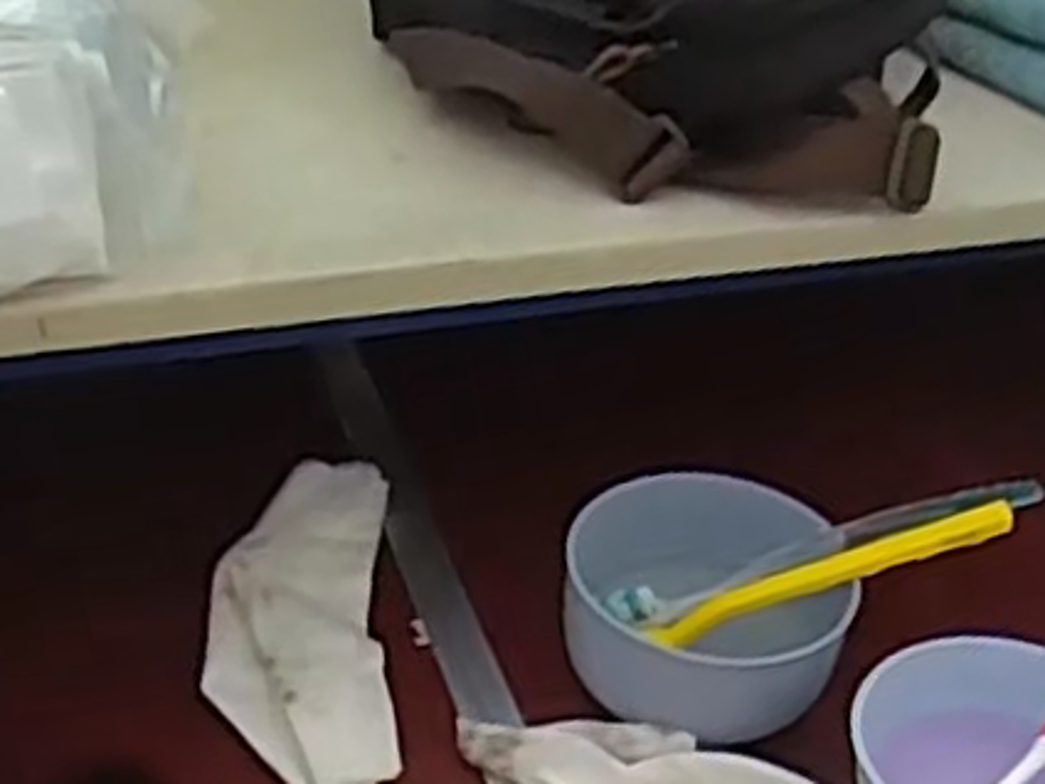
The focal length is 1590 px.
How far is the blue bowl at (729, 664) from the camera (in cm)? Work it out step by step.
Edges: (562, 600), (862, 600)
Real span ≈ 11.5 cm
Span in the image = 862 - 562 = 300 px
Distance from the camera = focal length · real span / span in the image = 1590 · 11.5 / 300 = 61.0 cm
